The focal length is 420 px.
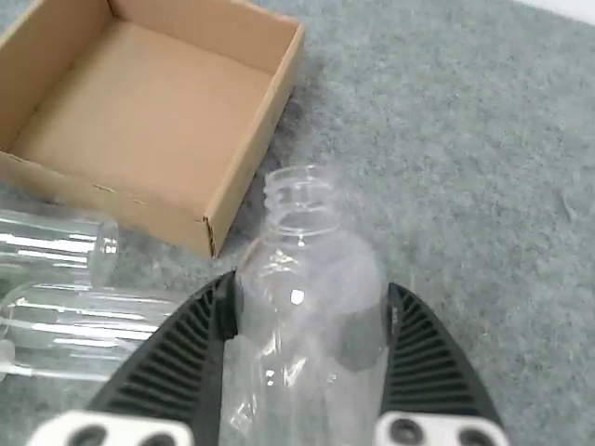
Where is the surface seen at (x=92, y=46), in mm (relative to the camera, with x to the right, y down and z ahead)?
(-150, -130, 315)

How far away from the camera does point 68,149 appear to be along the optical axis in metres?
0.28

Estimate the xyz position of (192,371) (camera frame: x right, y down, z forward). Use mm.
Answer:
(-23, 33, 94)

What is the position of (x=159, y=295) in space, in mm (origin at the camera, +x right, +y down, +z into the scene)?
(-78, 42, 243)

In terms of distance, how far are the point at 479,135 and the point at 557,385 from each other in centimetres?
17.8

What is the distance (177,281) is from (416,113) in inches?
8.47

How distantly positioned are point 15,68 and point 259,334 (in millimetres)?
244

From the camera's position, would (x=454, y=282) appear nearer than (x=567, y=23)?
Yes

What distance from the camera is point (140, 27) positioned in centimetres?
32.7

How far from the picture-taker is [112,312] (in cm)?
23.6

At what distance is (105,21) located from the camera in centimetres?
32.3

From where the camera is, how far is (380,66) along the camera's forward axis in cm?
34.3

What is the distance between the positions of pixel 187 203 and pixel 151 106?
82mm

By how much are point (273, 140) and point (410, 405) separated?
0.774ft

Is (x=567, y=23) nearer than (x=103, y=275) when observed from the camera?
No

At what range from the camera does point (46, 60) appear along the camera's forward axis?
11.11 inches

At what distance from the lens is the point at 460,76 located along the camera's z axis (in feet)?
1.14

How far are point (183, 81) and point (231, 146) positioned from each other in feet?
0.21

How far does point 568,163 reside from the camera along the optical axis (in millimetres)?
317

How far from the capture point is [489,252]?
275 mm
